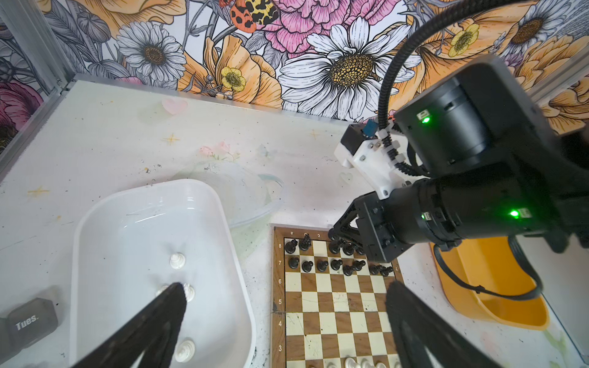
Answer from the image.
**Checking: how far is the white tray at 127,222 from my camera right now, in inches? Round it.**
12 in

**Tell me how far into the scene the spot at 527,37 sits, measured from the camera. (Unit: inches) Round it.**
19 in

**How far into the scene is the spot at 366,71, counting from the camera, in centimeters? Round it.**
52 cm

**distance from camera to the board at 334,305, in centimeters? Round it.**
32 cm

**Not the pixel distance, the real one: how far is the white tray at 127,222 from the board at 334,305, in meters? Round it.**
0.33 m

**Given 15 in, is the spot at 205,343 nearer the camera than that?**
Yep

